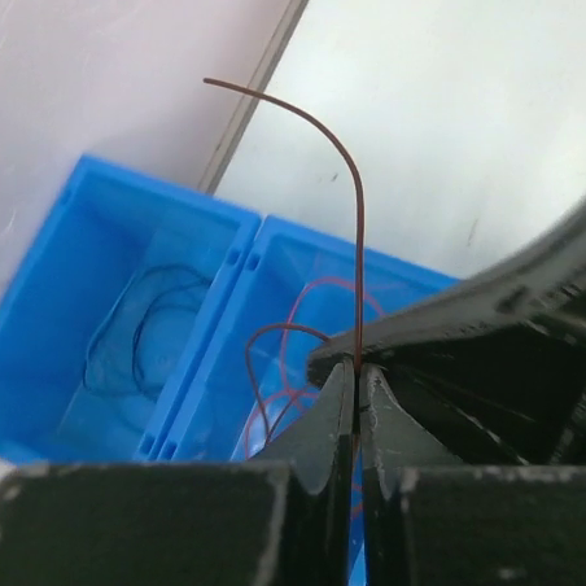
<question>how long is the blue bin at (78, 374) actually, not in the image</question>
<answer>about 23.5 centimetres</answer>
<question>Estimate depth: the blue bin at (78, 374).</question>
<answer>about 44.1 centimetres</answer>
